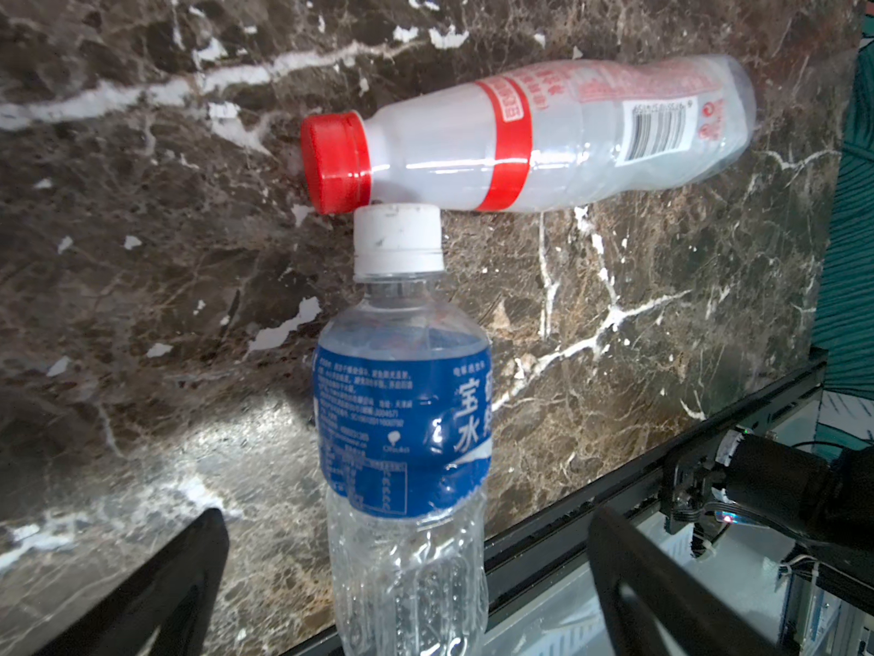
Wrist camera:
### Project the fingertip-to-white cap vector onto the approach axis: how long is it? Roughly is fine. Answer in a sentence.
In the gripper's forward direction, the gap from the tips to the white cap measures 0.05 metres.

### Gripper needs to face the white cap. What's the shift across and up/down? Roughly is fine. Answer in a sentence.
The sideways and vertical offset from the gripper's axis to the white cap is 0.00 metres left and 0.06 metres up.

